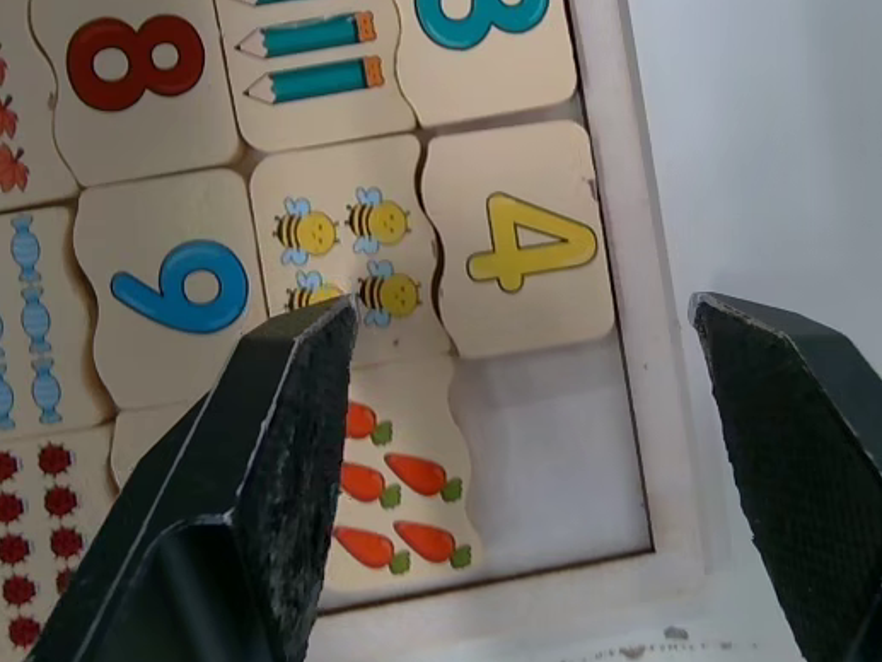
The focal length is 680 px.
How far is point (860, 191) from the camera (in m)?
0.115
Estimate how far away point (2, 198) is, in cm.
10.6
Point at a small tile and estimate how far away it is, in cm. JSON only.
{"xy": [512, 203], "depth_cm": 10.9}
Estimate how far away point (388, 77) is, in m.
0.108
